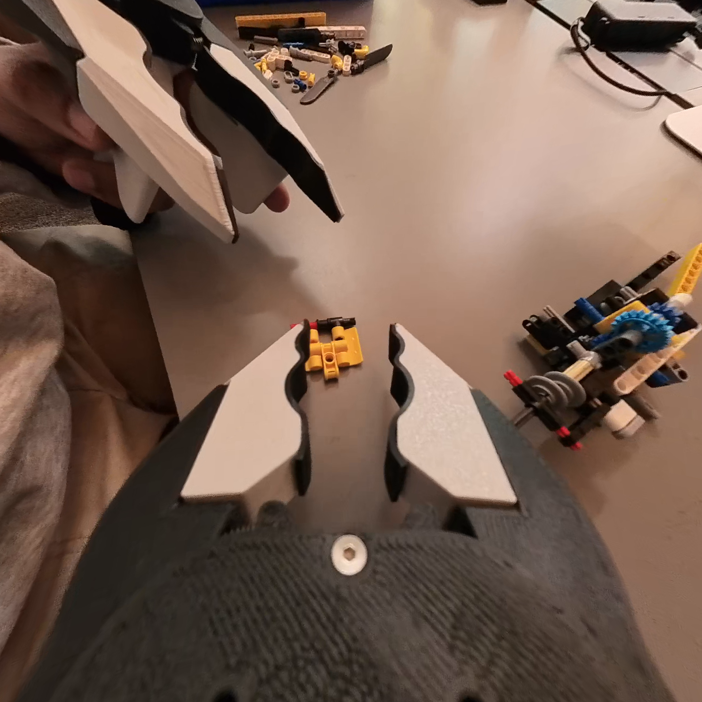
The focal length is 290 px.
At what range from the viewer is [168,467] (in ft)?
0.223

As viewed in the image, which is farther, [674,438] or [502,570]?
[674,438]

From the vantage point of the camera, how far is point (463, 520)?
0.063 meters

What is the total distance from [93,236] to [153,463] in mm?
262

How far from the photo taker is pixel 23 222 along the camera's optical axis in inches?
38.10

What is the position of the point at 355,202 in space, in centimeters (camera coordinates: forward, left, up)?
(23.2, -0.3, 11.7)

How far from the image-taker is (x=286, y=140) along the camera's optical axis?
0.475 feet

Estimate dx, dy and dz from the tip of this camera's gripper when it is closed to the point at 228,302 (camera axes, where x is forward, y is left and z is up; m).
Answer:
(0.034, 0.078, 0.016)

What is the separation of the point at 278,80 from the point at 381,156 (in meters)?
0.138

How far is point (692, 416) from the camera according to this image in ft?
0.586

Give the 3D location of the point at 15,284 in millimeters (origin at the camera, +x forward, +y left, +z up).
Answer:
(145, 165, 33)

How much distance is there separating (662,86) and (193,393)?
606 mm

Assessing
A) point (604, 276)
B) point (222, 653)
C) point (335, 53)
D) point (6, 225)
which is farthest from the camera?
point (6, 225)

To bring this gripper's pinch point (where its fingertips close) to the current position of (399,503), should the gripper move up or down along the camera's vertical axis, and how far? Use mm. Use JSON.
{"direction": "down", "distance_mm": 91}

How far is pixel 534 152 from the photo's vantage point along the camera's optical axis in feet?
0.915

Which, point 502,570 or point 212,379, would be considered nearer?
point 502,570

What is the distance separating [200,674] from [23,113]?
218 millimetres

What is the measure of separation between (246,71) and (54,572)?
0.272 metres

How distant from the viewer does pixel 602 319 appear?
154mm

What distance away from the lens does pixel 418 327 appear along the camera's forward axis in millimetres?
190

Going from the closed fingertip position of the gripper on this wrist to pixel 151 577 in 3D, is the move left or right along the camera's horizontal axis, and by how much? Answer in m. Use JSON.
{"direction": "left", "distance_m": 0.034}

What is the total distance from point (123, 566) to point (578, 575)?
0.260 feet

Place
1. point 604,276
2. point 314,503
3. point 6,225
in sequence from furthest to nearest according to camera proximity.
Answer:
1. point 6,225
2. point 604,276
3. point 314,503

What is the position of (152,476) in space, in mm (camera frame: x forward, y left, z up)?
(66, 45, -28)

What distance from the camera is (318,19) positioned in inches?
13.49

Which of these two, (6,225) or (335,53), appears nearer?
(335,53)

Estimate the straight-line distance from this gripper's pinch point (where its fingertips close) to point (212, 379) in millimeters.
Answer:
84
